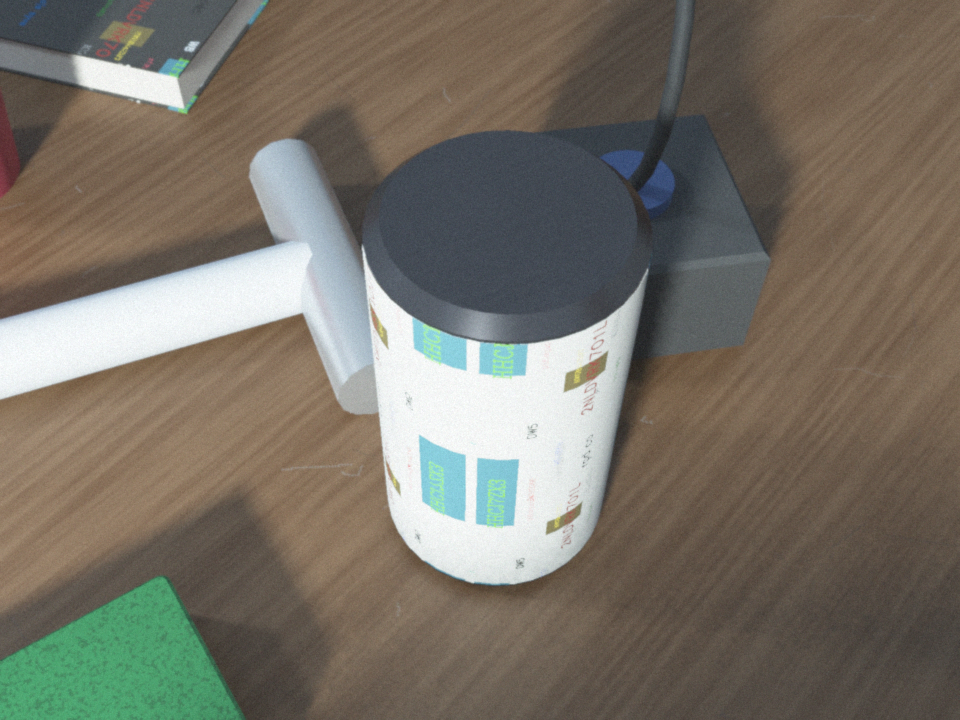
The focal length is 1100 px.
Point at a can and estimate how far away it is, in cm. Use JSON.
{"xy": [502, 346], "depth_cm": 23.1}
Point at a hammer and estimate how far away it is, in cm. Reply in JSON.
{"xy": [222, 295], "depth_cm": 36.2}
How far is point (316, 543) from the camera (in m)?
0.333
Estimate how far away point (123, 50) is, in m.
0.447
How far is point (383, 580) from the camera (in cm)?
32.6
